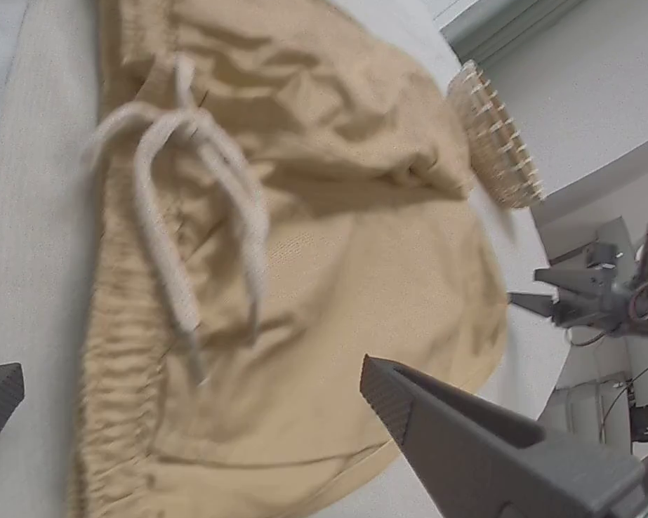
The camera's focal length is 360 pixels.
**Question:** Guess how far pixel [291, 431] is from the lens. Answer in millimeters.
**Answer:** about 166 millimeters

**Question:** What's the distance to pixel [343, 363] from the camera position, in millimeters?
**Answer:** about 201 millimeters

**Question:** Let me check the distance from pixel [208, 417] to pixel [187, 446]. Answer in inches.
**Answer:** about 0.5 inches

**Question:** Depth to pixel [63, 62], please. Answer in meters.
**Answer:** about 0.118 meters

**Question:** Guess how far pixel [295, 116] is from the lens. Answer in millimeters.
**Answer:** about 180 millimeters

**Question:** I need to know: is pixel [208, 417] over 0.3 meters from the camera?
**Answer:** nope

